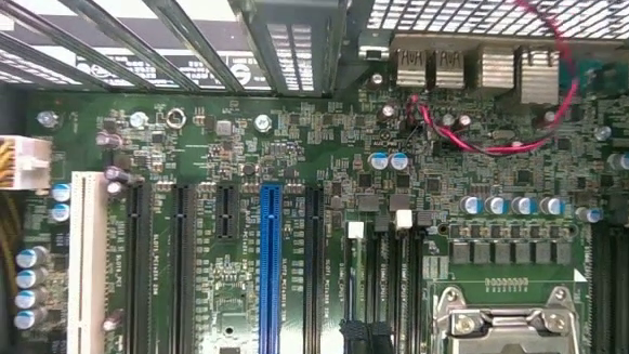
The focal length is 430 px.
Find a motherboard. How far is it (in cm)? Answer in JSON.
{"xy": [212, 231], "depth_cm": 20.3}
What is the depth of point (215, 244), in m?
0.203
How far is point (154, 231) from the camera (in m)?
0.200
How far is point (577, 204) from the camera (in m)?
0.215
